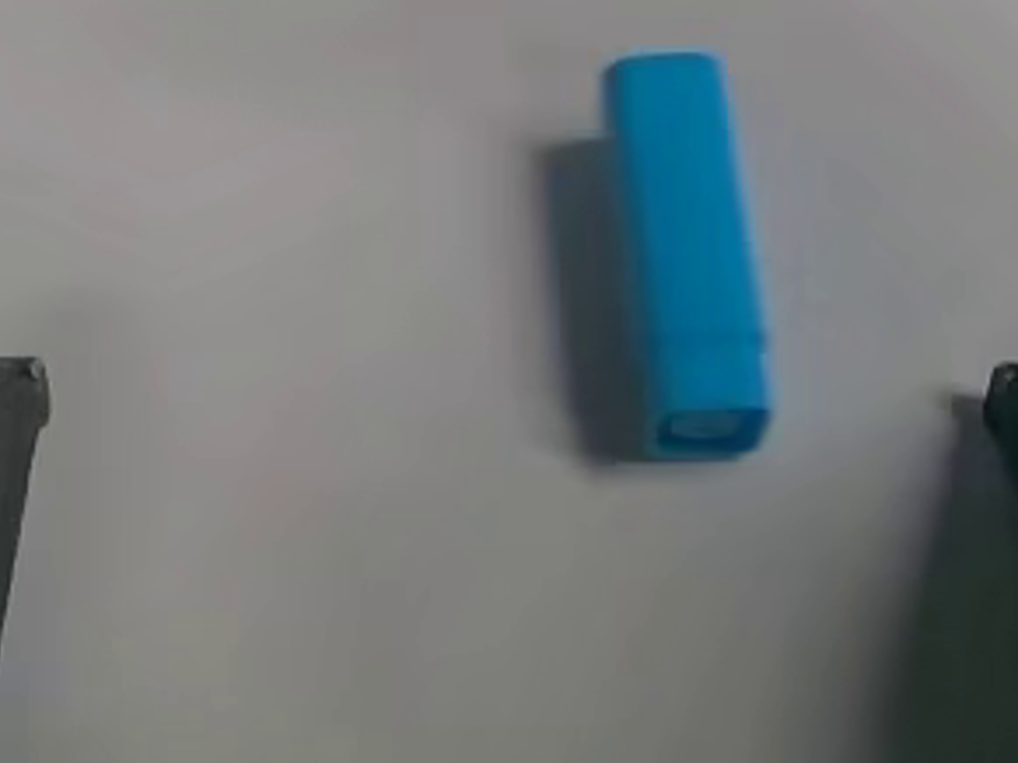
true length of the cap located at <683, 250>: 3.2 cm.
